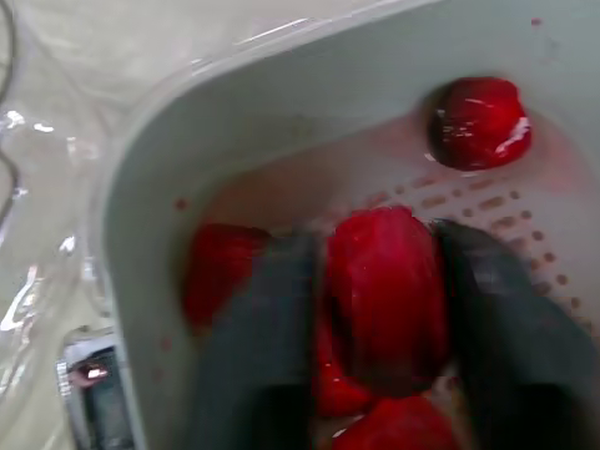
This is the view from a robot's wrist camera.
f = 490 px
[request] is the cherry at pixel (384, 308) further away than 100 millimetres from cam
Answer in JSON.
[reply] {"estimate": false}
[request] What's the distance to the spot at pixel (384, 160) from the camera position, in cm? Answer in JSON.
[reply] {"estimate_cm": 15.6}
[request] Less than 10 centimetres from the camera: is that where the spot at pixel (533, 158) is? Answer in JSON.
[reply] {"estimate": false}
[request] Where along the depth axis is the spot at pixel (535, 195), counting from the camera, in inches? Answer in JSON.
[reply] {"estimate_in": 5.9}
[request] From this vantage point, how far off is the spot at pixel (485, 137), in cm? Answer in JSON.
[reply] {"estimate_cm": 13.8}
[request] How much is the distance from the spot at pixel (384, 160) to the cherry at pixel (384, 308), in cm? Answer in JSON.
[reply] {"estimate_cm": 8.8}
